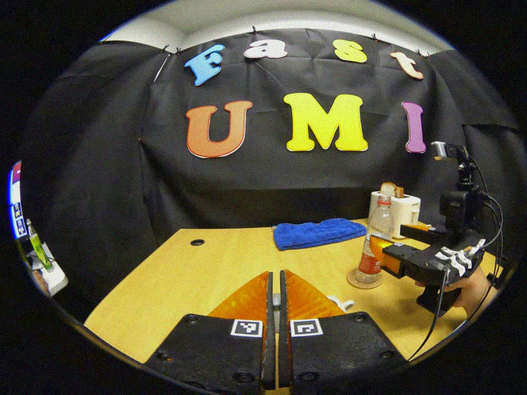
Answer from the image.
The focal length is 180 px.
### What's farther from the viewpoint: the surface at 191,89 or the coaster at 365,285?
The surface at 191,89

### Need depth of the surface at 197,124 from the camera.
67.1 cm

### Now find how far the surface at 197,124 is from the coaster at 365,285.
85.8 cm

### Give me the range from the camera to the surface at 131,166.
62.7 cm

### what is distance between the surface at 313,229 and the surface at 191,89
91.2 cm

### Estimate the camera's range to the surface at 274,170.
65.1 cm

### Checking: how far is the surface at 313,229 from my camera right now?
57.2 cm

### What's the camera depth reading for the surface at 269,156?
64.9 cm

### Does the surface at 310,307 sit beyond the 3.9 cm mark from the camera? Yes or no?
Yes

